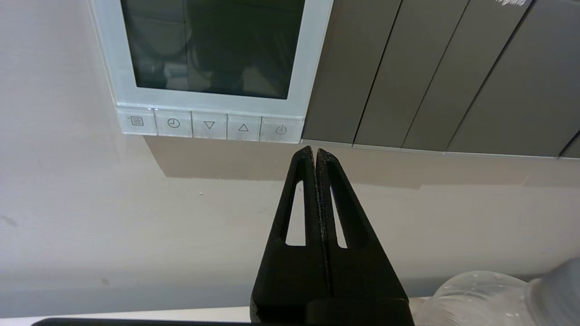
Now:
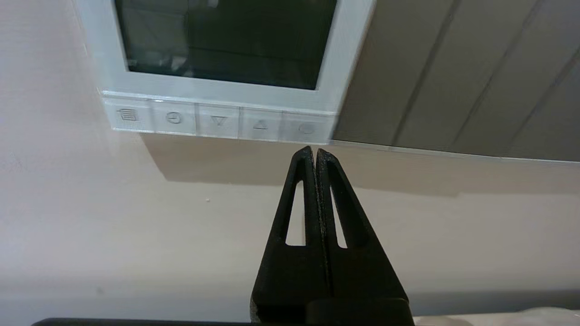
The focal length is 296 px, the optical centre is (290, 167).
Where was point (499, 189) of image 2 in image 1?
[453, 179]
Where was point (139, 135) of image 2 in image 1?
[144, 137]
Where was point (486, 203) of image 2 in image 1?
[444, 193]
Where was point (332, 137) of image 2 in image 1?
[302, 137]
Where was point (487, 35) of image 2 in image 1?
[419, 55]
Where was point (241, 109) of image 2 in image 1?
[227, 115]
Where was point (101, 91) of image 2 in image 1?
[116, 102]
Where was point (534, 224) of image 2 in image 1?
[489, 211]
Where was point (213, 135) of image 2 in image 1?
[205, 136]
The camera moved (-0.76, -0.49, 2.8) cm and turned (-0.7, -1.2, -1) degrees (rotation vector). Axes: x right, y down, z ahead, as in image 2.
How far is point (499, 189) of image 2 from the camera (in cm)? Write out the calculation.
Match in image 1: (453, 179)
Lens distortion: small
Corrected for the turn = (453, 179) rotated by (0.7, 1.2, 1) degrees = (461, 178)
Parallax in x = 461 - 499 = -38 px
Pixels from centre = 461 - 290 = 171 px
Depth = (focal length · move right - pixels from centre · move ahead) / parallax = (296 · (-0.76) - 171 · 2.8) / (-38) = (-224.96 - 478.8) / (-38) = -703.76 / (-38) = 18.5 cm
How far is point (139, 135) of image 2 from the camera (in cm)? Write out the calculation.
Match in image 1: (144, 137)
Lens distortion: small
Corrected for the turn = (144, 137) rotated by (0.7, 1.2, 1) degrees = (152, 131)
Parallax in x = 152 - 139 = 13 px
Pixels from centre = 152 - 290 = -138 px
Depth = (focal length · move right - pixels from centre · move ahead) / parallax = (296 · (-0.76) - (-138) · 2.8) / 13 = (-224.96 - (-386.4)) / 13 = 161.44 / 13 = 12.4 cm
